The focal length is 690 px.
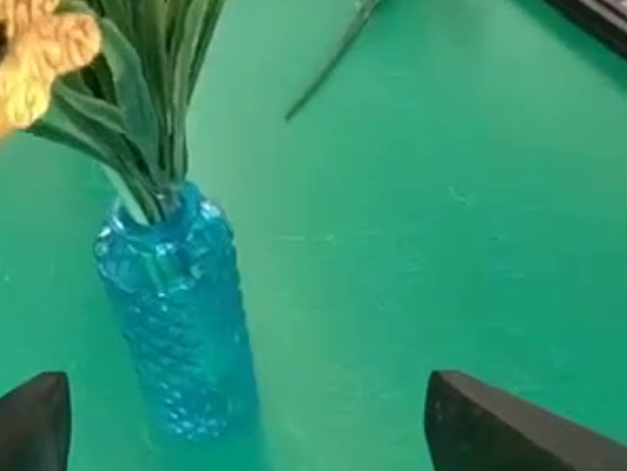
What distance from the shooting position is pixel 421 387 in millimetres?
343

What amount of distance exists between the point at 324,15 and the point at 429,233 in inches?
10.07

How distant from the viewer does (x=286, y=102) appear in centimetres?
50.9

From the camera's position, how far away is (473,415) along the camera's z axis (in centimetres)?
9.8

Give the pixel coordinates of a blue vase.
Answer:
(180, 338)

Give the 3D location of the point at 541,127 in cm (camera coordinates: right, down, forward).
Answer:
(14.1, -6.7, 47.7)

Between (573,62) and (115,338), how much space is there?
370 millimetres

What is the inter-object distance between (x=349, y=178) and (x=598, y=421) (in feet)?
0.652

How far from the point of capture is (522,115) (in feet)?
1.595

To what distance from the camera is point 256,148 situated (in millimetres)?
473

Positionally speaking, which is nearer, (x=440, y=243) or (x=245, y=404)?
(x=245, y=404)

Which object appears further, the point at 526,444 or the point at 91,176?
the point at 91,176

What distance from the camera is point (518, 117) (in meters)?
0.485

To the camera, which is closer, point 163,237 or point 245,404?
point 163,237

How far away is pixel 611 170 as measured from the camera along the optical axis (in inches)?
17.56

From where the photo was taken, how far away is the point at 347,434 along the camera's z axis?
325 mm

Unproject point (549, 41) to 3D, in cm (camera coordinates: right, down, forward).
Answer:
(16.5, -13.8, 54.3)

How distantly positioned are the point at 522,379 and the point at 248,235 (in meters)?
0.170
